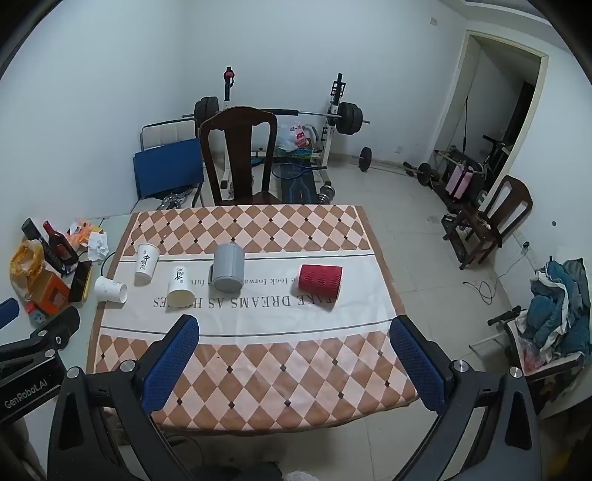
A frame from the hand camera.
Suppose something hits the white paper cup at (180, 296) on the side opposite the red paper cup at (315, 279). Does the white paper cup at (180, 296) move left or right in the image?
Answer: right
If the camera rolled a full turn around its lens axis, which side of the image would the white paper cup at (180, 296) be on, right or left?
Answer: left
